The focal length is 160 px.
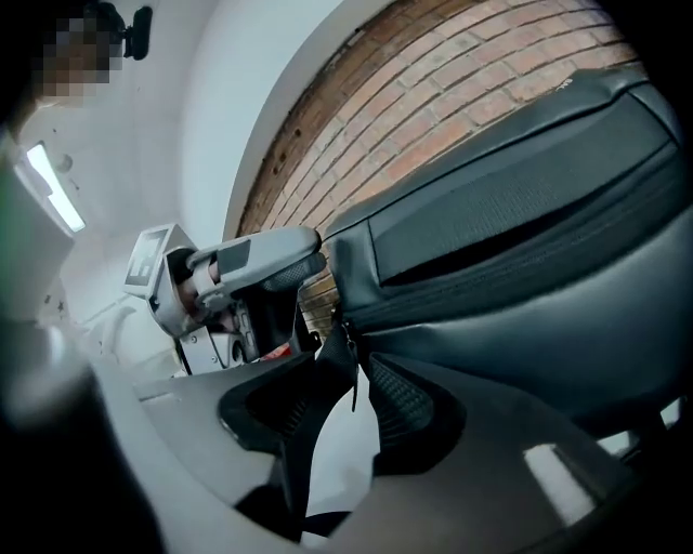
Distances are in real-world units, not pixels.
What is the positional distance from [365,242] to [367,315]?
0.052m

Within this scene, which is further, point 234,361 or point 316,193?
point 316,193

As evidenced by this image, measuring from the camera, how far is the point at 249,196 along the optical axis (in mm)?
753

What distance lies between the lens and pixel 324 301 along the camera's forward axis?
74.2cm

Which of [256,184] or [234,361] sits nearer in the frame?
[234,361]

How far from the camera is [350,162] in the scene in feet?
1.352

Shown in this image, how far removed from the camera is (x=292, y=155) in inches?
19.72

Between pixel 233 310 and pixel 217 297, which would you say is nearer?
pixel 217 297

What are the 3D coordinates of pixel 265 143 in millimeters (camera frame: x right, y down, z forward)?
(-296, -481, 465)

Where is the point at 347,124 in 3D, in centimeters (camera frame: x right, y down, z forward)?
(0.1, -41.9, 36.2)

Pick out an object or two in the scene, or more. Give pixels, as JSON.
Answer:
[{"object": "bag", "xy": [520, 237]}]

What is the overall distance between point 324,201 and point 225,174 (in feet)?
1.660

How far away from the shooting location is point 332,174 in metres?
0.457

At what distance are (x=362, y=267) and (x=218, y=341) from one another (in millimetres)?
126

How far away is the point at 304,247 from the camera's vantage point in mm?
119

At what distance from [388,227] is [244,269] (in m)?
0.102

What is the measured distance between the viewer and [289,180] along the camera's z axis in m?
0.560

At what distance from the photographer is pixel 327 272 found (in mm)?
646
